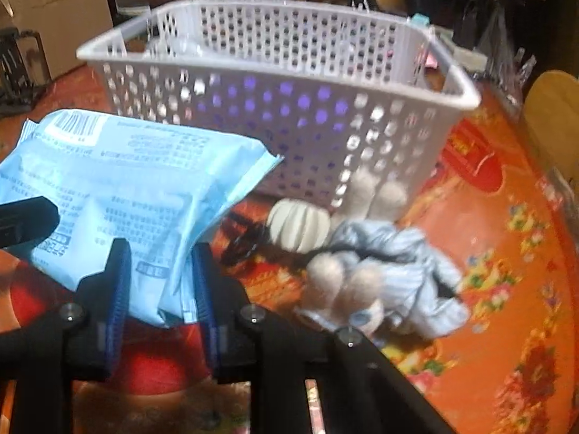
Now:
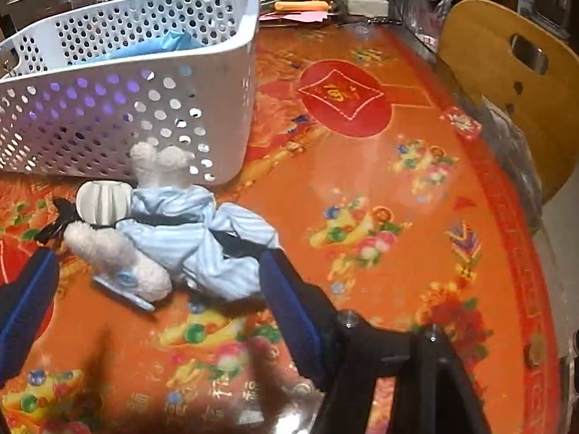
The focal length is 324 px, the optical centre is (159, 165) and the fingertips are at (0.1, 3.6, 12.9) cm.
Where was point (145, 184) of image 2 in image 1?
[355, 215]
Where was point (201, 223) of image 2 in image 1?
[416, 264]
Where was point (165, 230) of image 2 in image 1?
[395, 269]
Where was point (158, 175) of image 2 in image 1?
[369, 208]
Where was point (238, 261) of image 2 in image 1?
[448, 303]
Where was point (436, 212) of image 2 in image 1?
[536, 271]
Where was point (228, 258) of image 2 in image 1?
[436, 299]
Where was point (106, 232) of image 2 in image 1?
[360, 268]
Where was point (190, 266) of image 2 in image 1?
[408, 305]
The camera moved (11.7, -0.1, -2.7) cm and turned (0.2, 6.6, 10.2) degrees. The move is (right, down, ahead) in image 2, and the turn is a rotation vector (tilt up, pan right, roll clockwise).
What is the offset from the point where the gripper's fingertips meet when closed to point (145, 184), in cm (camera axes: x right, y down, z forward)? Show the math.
Same point in image 1: (355, 215)
Lens distortion: too large to triangulate
Estimated depth ≈ 21.8 cm
Right of the camera = (x - centre x) * depth / focal length = (145 - 159) * 21.8 / 324 = -0.9 cm
Down from the camera = (y - centre y) * depth / focal length = (184 - 165) * 21.8 / 324 = 1.3 cm
From the fingertips = (right, down, depth) - fingertips = (-0.9, 1.3, 21.8) - (0.1, 3.6, 12.9) = (-1.0, -2.3, 8.9) cm
Would closing now pinch that exact spot? no
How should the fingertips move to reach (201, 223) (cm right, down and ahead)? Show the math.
Same point in image 1: (416, 264)
Lens distortion: too large to triangulate
Estimated depth ≈ 18.0 cm
Right of the camera = (x - centre x) * depth / focal length = (201 - 159) * 18.0 / 324 = 2.3 cm
Down from the camera = (y - centre y) * depth / focal length = (223 - 165) * 18.0 / 324 = 3.2 cm
From the fingertips = (right, down, depth) - fingertips = (2.3, 3.2, 18.0) - (0.1, 3.6, 12.9) = (2.2, -0.4, 5.1) cm
Would closing now pinch that exact spot? no
